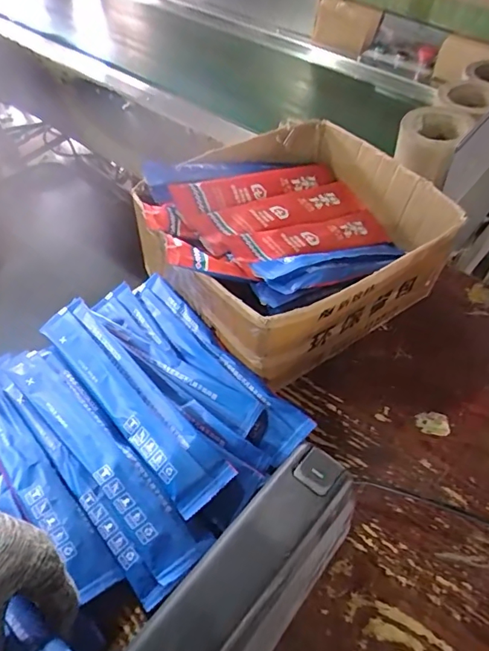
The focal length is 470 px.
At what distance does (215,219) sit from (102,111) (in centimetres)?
78.8

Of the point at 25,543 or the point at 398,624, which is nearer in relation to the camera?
the point at 25,543

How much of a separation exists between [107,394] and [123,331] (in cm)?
9.0

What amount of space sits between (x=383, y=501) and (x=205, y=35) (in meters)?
1.186

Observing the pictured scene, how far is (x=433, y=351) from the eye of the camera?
0.602 metres

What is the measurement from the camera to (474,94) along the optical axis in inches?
29.87

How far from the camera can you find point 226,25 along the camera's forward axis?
132.8 cm

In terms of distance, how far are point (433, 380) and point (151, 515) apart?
1.188ft

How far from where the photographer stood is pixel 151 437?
443 mm

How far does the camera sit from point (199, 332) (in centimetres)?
54.8

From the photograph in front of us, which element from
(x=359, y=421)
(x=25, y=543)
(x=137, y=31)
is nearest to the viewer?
(x=25, y=543)

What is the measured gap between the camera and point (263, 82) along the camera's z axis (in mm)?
1076

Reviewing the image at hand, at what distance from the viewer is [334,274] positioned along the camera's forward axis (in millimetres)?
507

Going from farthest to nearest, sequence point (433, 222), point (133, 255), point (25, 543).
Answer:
point (133, 255), point (433, 222), point (25, 543)

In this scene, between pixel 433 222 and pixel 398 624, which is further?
pixel 433 222

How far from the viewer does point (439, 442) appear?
528 mm

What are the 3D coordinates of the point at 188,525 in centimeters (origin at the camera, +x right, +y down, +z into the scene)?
(-4.9, 17.5, 41.5)

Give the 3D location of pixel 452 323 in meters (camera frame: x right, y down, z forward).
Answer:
(0.280, -0.002, 0.639)

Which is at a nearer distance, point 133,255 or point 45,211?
point 133,255

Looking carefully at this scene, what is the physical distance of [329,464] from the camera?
362 mm

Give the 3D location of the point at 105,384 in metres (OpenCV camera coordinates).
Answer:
(-0.143, 0.061, 0.486)

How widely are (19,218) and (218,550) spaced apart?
5.923 ft

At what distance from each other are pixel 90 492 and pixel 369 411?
1.020 ft
